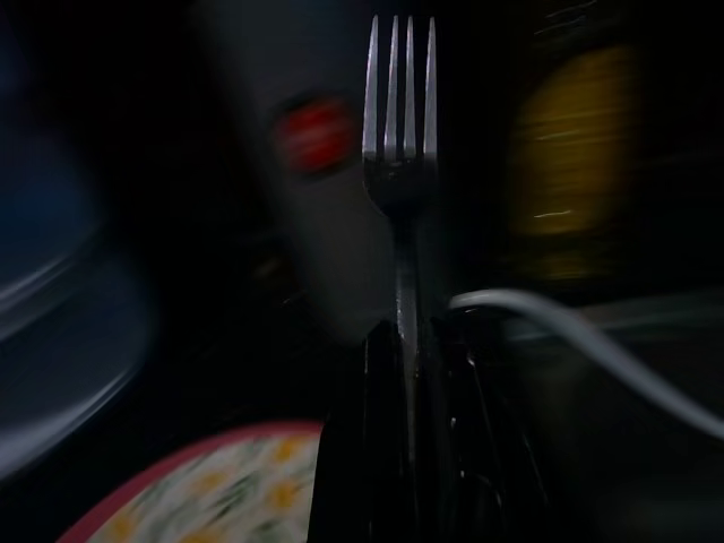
depth of pixel (404,265)
Give it in millimeters.
=> 113 mm
Does the fork appear closer to the camera than pixel (66,421) in this picture? Yes or no?
=> Yes
